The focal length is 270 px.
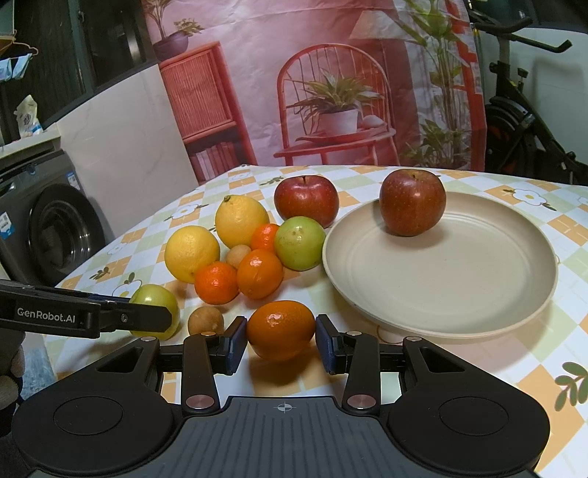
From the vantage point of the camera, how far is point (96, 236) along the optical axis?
3.498 feet

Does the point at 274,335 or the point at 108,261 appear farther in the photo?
the point at 108,261

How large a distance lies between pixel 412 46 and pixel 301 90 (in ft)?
1.60

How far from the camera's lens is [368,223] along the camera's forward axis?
0.849 feet

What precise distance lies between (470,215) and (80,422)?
12.18 inches

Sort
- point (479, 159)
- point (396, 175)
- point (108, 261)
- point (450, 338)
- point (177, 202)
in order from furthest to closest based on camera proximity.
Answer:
point (479, 159) → point (177, 202) → point (108, 261) → point (396, 175) → point (450, 338)

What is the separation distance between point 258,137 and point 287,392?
839mm

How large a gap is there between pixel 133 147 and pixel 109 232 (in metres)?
0.46

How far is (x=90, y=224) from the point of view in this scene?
1.04m

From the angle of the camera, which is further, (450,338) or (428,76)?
(428,76)

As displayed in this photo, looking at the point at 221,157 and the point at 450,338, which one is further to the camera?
the point at 221,157

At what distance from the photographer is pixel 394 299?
0.18 metres

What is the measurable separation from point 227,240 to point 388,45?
0.95m

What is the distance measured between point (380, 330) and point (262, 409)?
0.13 m

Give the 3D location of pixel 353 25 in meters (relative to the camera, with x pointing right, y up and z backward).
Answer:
(0.242, 0.781, -0.656)

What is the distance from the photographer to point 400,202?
0.22 metres

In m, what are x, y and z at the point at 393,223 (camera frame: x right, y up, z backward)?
(0.100, 0.030, -0.232)

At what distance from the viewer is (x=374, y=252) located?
0.23 m

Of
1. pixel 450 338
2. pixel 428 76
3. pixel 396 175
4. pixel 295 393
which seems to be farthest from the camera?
pixel 428 76

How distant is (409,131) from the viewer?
2.887 feet

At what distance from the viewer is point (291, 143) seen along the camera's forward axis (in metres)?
0.87

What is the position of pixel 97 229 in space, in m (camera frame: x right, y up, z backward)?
(-0.865, 0.129, -1.074)

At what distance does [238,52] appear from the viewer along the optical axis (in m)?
0.68
